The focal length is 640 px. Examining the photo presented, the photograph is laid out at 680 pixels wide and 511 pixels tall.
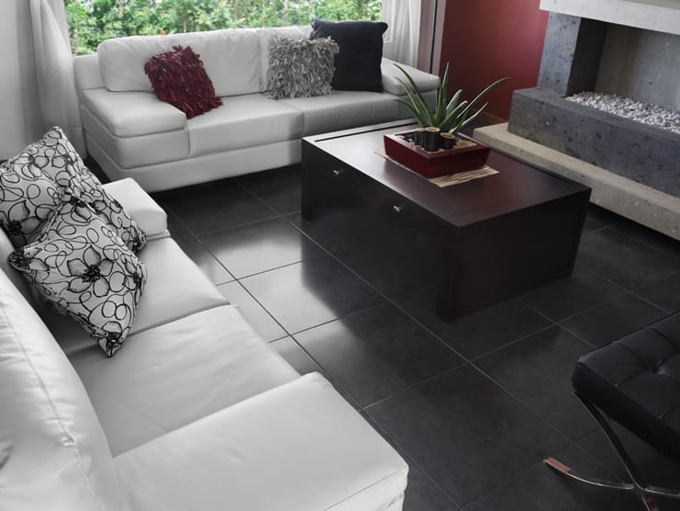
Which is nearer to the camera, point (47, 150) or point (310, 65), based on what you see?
point (47, 150)

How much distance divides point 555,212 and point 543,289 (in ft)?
1.25

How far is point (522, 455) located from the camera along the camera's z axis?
212cm

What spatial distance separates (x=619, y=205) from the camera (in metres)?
3.70

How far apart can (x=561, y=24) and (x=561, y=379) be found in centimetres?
278

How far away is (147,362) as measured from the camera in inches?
72.4

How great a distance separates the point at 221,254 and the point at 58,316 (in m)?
1.27

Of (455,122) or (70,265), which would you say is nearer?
(70,265)

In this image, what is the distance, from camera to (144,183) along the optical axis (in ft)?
12.1

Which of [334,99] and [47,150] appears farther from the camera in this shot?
[334,99]

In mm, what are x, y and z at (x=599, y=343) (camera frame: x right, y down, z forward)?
(1090, 368, 2683)

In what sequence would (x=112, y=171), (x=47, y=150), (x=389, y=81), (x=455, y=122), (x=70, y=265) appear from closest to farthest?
(x=70, y=265), (x=47, y=150), (x=455, y=122), (x=112, y=171), (x=389, y=81)

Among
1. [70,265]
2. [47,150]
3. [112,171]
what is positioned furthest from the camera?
[112,171]

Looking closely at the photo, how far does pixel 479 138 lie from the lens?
4.65 m

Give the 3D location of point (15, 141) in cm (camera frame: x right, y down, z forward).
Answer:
(-215, -75, 429)

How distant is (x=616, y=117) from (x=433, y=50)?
2026 mm

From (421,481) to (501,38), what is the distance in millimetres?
4027

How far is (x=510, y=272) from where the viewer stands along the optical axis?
2878 mm

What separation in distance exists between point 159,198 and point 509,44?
2.97 metres

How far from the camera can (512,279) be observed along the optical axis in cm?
291

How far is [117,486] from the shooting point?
121 cm

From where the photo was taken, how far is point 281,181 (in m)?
4.14

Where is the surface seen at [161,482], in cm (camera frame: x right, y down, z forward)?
(-36, 46, 130)
